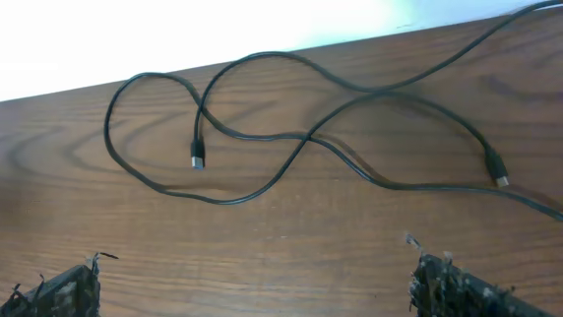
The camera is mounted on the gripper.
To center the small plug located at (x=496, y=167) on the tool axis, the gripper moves 0.214 m right and 0.035 m down.
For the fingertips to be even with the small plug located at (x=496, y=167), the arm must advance 0.178 m.
